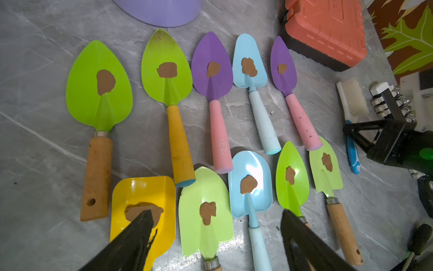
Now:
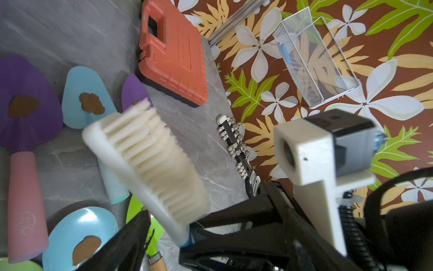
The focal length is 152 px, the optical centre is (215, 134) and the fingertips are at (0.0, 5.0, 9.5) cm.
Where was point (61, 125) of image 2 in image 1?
[232, 84]
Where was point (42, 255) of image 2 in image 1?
[228, 176]
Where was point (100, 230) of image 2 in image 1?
[257, 173]
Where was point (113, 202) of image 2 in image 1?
[268, 152]
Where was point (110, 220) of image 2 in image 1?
[265, 168]
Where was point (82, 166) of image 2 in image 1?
[243, 118]
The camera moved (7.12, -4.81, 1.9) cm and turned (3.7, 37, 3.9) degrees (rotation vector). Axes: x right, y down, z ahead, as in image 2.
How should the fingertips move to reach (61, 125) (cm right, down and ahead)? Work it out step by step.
Same point in image 1: (232, 84)
Lens distortion: small
Corrected for the turn = (232, 84) rotated by (-3.7, -37, -3.9) degrees = (122, 90)
Parallax in x = 122 - 61 = 61 px
Pixels from centre = 122 - 215 = -93 px
Depth = (focal length * move right - pixels from centre * move ahead) / parallax = (152 * 7.12 - (-93) * 1.9) / 61 = (1082.24 - (-176.7)) / 61 = 1258.94 / 61 = 20.6 cm
Right of the camera = (x - centre x) * depth / focal length = (61 - 215) * 20.6 / 152 = -20.9 cm
Down from the camera = (y - centre y) * depth / focal length = (125 - 134) * 20.6 / 152 = -1.2 cm
From the fingertips = (right, down, depth) - fingertips = (-20.9, -1.2, 20.6) - (0.0, 5.0, 9.5) = (-20.9, -6.2, 11.1) cm
Between the fingers? no
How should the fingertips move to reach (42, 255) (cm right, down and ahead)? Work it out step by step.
Same point in image 1: (228, 176)
Lens distortion: small
Corrected for the turn = (228, 176) rotated by (-3.7, -37, -3.9) degrees = (123, 198)
Parallax in x = 123 - 42 = 81 px
Pixels from centre = 123 - 215 = -92 px
Depth = (focal length * move right - pixels from centre * move ahead) / parallax = (152 * 7.12 - (-92) * 1.9) / 81 = (1082.24 - (-174.8)) / 81 = 1257.04 / 81 = 15.5 cm
Right of the camera: about -17.7 cm
Down from the camera: about 11.7 cm
From the fingertips = (right, down, depth) - fingertips = (-17.7, 11.7, 15.5) - (0.0, 5.0, 9.5) = (-17.7, 6.7, 6.0) cm
Between the fingers? no
